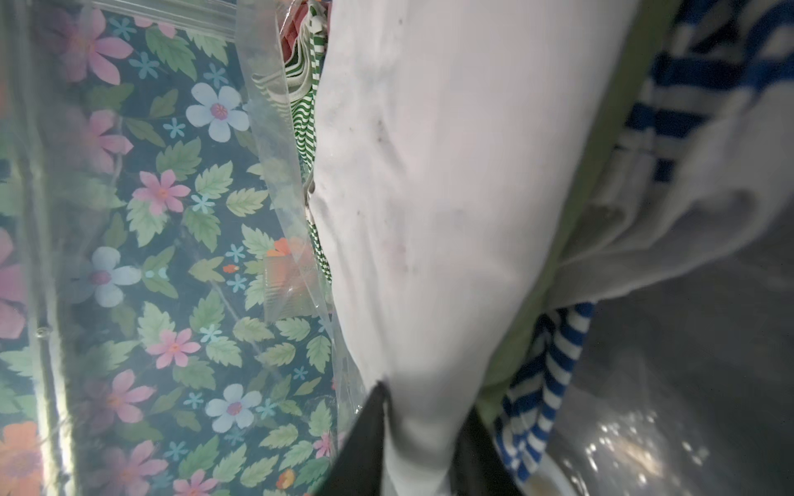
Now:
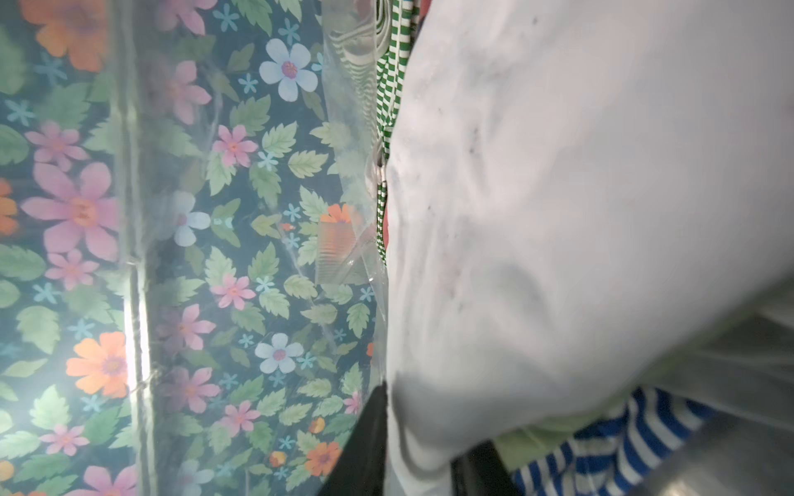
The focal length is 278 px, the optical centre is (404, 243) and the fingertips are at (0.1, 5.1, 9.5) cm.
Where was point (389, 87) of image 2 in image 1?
[311, 123]
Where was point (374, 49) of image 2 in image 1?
[298, 88]
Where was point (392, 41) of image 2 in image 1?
[313, 80]
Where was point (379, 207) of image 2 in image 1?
[313, 234]
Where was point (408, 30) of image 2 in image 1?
[319, 69]
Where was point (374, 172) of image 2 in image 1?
[306, 201]
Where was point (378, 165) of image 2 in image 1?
[310, 193]
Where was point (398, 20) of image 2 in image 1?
[314, 61]
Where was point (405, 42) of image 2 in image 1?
[318, 80]
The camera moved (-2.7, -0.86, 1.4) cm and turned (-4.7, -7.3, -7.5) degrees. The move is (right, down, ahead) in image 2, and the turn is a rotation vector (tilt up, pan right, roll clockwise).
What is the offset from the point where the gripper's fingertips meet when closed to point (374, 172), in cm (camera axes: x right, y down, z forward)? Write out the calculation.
In image 1: (306, 201)
Lens distortion: small
With the camera's turn undone = (306, 201) rotated by (4.7, 7.3, 7.5) degrees = (350, 169)
Shift in x = 350 - 374 = -24 px
Pixels from centre = 350 - 404 = -54 px
Depth = (focal length × move right - pixels from centre × move ahead) / shift = (278 × (-2.7) - (-54) × 1.4) / (-24) = (-750.6 - (-75.6)) / (-24) = -675 / (-24) = 28.1 cm
Right of the camera ≈ -3.1 cm
Down from the camera ≈ -6.7 cm
From the fingertips = (right, down, depth) - fingertips = (-3.1, -6.7, 28.1) - (0.1, 5.1, 9.5) = (-3.2, -11.8, 18.6) cm
Would closing now pinch that exact spot? no
